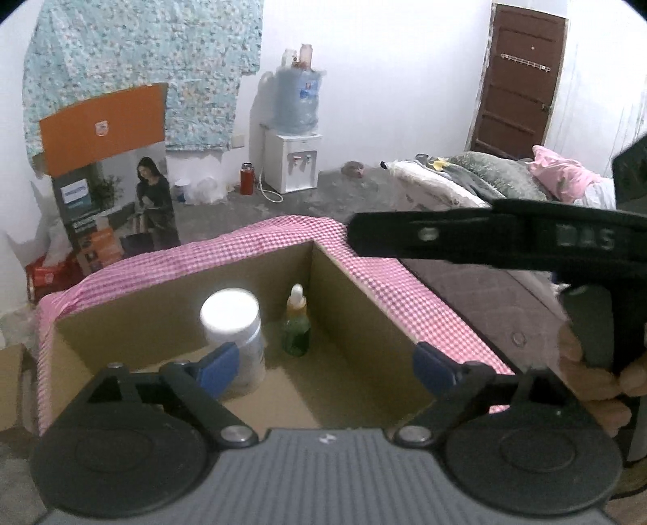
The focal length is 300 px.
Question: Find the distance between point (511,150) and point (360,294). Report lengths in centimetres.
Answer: Roughly 291.8 centimetres in a straight line.

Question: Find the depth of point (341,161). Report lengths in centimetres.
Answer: Approximately 208.3 centimetres.

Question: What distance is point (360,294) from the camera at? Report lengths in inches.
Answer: Approximately 11.3 inches.

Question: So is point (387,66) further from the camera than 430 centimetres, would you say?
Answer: no

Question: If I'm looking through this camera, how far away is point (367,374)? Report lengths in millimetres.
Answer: Depth: 316 millimetres.

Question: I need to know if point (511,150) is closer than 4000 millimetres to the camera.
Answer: yes

